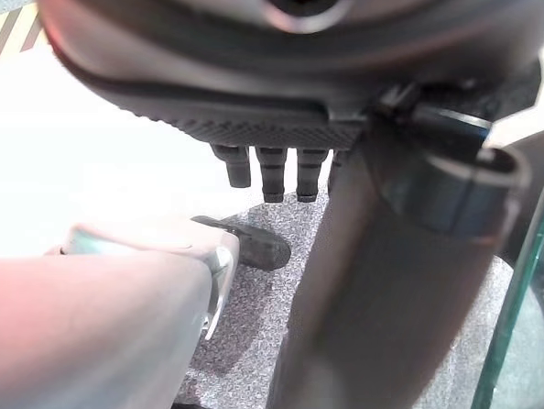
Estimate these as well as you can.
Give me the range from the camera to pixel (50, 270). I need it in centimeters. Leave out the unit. 11.9
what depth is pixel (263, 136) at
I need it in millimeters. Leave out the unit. 78
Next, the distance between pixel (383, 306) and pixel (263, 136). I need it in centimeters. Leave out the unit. 5.4
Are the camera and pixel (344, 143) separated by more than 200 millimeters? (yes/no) No
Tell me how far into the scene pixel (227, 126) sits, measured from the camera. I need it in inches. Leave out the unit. 2.9
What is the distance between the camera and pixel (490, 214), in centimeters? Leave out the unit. 5.3
